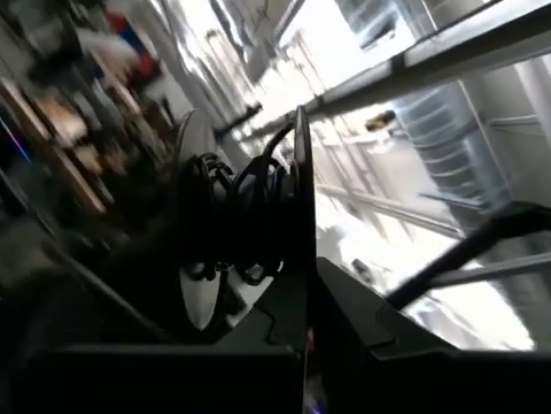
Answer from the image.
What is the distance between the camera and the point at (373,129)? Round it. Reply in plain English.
Depth: 3.9 m.
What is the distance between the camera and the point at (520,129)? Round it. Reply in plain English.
That's 2.4 m.
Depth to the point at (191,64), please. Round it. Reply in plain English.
Roughly 5.2 m from the viewpoint.
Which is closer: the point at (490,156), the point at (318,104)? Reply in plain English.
The closer one is the point at (490,156).
